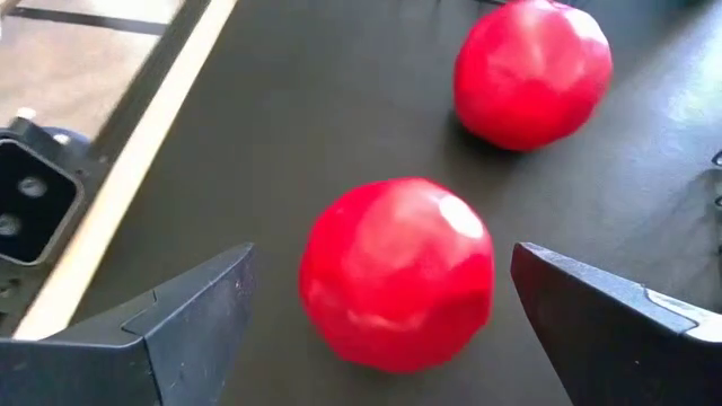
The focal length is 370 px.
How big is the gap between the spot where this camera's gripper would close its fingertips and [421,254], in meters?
0.011

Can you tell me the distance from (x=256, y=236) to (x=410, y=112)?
11.1 centimetres

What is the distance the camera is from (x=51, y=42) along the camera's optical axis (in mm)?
1599

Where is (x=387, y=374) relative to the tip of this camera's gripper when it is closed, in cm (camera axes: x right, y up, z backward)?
(0.0, -5.1, -3.9)

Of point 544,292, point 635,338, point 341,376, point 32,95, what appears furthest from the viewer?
point 32,95

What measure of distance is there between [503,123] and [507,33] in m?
0.039

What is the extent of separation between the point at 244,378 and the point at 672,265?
197 millimetres

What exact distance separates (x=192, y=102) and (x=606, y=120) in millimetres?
244

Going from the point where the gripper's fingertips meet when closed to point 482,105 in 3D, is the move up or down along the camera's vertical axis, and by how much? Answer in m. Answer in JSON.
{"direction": "up", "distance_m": 0.064}

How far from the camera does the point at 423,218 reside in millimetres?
105

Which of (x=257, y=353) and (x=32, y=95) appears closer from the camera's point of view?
(x=257, y=353)

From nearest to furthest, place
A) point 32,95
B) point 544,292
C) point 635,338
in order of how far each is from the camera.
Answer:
point 635,338
point 544,292
point 32,95

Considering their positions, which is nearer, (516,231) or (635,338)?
(635,338)

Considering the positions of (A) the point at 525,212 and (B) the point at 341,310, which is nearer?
(B) the point at 341,310

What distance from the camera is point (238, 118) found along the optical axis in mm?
215

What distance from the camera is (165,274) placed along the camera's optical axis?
171 millimetres

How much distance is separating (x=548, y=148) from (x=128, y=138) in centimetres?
23.8

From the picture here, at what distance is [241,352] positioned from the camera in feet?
0.505

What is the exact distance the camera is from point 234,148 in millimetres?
204

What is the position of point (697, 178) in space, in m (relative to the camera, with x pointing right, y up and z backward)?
(0.174, 0.013, -0.188)

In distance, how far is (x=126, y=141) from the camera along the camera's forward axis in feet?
0.686

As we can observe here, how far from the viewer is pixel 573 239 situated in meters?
0.174

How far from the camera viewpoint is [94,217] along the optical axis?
187mm

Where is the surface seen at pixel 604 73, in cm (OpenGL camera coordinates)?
(10.7, 5.8, -16.0)

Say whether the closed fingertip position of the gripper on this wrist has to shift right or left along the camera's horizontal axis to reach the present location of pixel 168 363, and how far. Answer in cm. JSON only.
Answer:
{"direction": "left", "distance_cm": 4.5}

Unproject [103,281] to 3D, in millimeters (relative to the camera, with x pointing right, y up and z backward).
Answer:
(-121, -36, -170)

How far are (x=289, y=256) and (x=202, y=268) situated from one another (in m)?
0.089
